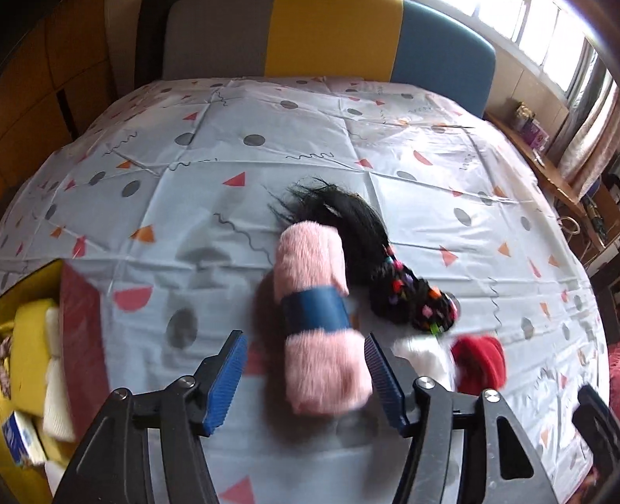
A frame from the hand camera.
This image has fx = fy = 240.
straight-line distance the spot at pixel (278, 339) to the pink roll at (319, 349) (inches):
1.7
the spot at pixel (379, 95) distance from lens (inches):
19.0
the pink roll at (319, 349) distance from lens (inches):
4.8
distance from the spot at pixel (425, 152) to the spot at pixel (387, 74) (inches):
17.1
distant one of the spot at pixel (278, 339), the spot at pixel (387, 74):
spot at pixel (387, 74)
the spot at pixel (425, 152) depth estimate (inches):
13.7
